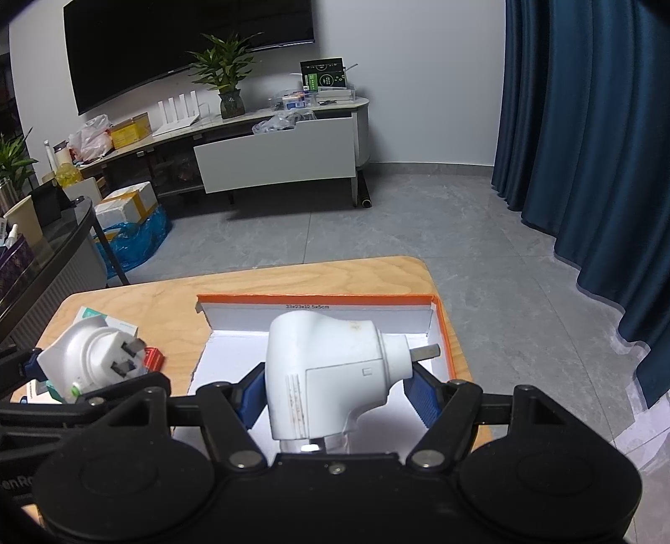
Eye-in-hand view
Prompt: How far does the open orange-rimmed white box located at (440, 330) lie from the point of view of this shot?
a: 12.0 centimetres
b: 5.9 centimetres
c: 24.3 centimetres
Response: c

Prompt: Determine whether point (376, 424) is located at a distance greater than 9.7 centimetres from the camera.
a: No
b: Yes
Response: b

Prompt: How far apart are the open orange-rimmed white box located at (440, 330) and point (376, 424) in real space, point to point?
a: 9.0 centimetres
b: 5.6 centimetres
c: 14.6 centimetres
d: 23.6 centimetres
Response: a

